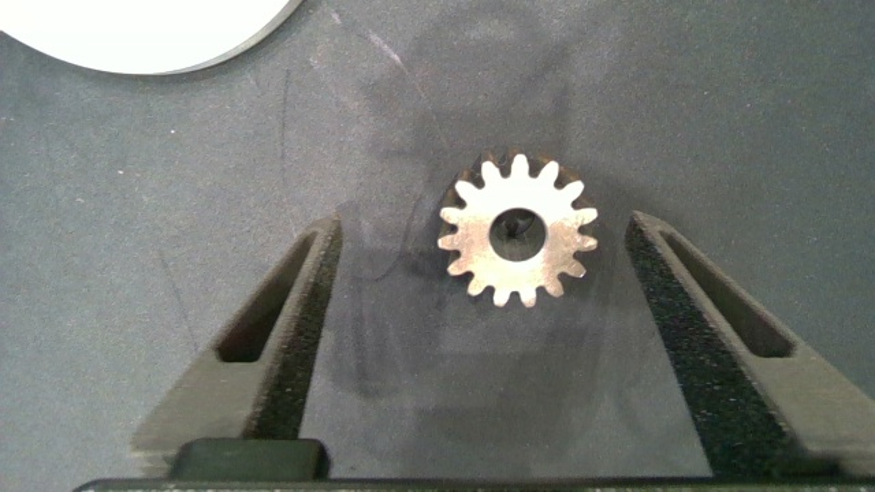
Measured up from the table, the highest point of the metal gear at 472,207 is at 1.2 inches.
